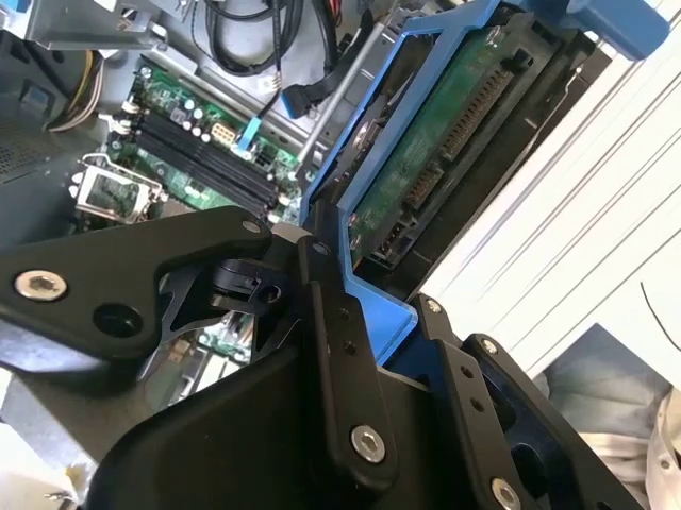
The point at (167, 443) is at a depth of 0.06 meters.
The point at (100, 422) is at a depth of 0.06 meters.
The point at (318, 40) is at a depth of 0.35 meters.
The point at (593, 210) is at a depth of 0.42 meters.
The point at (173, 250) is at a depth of 0.09 meters.
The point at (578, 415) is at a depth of 0.78 meters.
